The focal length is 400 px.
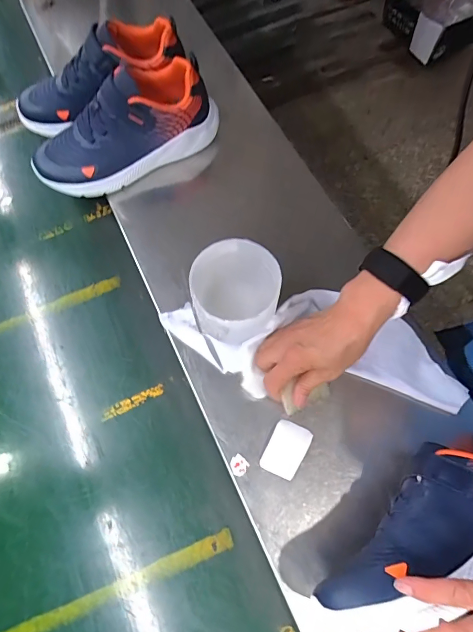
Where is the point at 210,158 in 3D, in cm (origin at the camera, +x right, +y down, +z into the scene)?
(-4.1, -22.7, 59.5)

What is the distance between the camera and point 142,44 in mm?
554

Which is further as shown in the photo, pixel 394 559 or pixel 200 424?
pixel 200 424

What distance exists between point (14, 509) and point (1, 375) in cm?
16.2

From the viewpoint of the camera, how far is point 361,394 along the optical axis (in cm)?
44.6

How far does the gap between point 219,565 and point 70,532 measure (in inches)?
6.63

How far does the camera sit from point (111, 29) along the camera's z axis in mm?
531

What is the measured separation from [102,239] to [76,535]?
1.236 ft

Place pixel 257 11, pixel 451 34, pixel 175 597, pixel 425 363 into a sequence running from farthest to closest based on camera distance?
pixel 451 34 → pixel 257 11 → pixel 425 363 → pixel 175 597

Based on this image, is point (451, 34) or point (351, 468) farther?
point (451, 34)

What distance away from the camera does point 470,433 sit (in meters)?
0.434

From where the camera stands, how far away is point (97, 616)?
0.388 meters

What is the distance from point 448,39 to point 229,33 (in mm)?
748

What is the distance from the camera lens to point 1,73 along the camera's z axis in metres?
0.707

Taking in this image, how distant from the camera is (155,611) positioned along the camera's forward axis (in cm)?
38.9

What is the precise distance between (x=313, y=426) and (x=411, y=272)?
18.6 centimetres

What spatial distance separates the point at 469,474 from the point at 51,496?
1.389 ft

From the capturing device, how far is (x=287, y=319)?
0.441 metres

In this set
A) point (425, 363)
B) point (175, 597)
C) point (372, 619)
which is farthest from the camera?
point (425, 363)

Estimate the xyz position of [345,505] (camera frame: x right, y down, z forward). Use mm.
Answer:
(109, 195, 403)

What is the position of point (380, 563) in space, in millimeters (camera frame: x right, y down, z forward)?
(113, 197, 314)

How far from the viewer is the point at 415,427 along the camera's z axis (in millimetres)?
439
